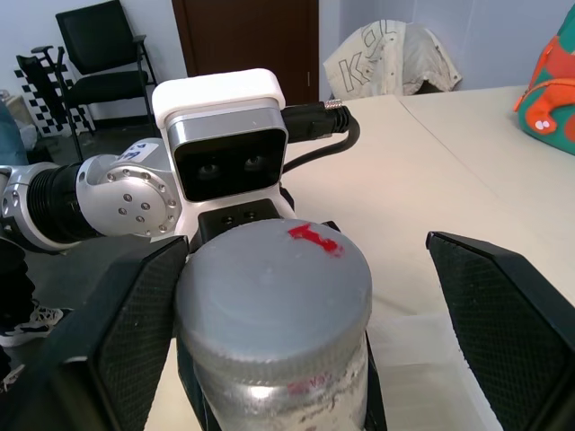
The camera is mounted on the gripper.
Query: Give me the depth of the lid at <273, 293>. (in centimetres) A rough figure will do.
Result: That's 8 centimetres.
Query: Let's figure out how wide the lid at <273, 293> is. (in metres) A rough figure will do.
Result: That'd be about 0.05 metres.
